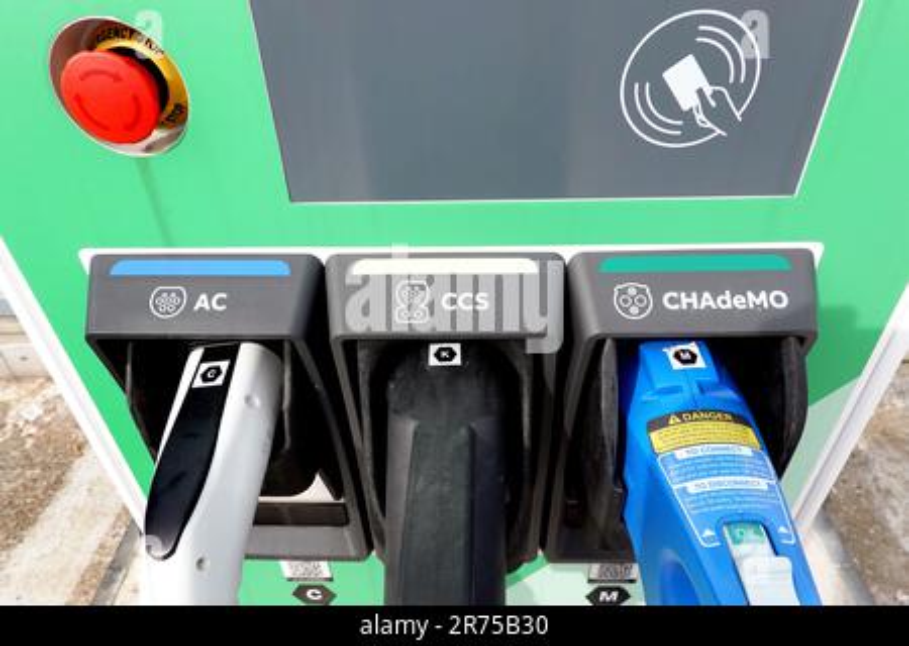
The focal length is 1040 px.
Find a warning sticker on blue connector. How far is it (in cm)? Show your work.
Location: (726, 489)
Opposite edges: (659, 461), (790, 519)
Size in pixels = sqrt((790 - 659)^2 + (519 - 461)^2) = 143 px
Physical size ≈ 8.2 cm
Distance from the camera = focal length * physical size / size in pixels = 1040 * 8.2 / 143 = 59.6 cm
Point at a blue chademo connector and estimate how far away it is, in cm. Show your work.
Location: (703, 487)
Opposite edges: (649, 342), (750, 604)
Size in pixels = sqrt((750 - 649)^2 + (604 - 342)^2) = 281 px
Physical size ≈ 16.4 cm
Distance from the camera = focal length * physical size / size in pixels = 1040 * 16.4 / 281 = 60.7 cm
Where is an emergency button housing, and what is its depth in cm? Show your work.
Location: (120, 85)
Opposite edges: (63, 31), (176, 140)
Size in pixels = sqrt((176 - 63)^2 + (140 - 31)^2) = 157 px
Physical size ≈ 9.2 cm
Distance from the camera = focal length * physical size / size in pixels = 1040 * 9.2 / 157 = 60.9 cm
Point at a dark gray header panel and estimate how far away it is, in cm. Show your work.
Location: (693, 293)
Opposite edges: (570, 295), (815, 293)
Size in pixels = sqrt((815 - 570)^2 + (295 - 293)^2) = 245 px
Physical size ≈ 15.3 cm
Distance from the camera = focal length * physical size / size in pixels = 1040 * 15.3 / 245 = 64.9 cm
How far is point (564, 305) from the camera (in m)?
0.678
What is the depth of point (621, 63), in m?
0.594
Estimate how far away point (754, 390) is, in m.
0.691
